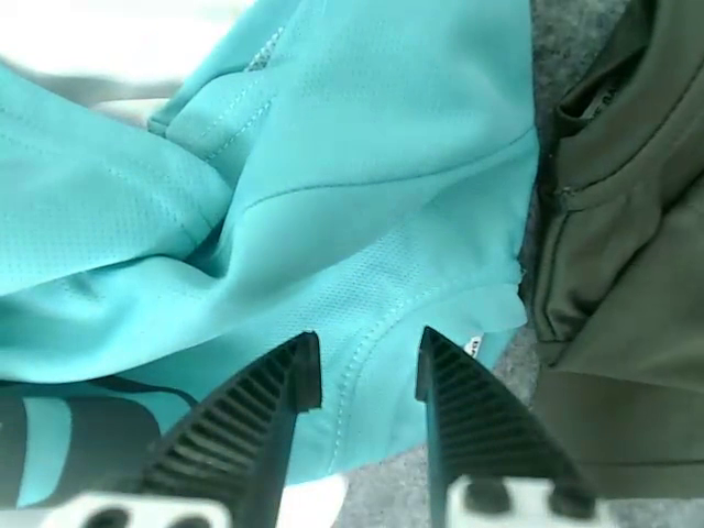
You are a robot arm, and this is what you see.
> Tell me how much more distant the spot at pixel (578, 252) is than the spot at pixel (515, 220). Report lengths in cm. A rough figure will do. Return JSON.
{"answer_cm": 3}
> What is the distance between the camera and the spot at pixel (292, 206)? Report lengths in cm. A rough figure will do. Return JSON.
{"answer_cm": 11}
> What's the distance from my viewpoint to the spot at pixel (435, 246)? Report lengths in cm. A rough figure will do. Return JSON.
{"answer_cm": 15}
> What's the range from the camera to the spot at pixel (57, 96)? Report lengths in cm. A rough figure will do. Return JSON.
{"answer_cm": 14}
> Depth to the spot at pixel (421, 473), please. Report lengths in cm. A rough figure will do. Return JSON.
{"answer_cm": 22}
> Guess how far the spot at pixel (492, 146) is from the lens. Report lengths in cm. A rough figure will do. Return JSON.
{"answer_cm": 13}
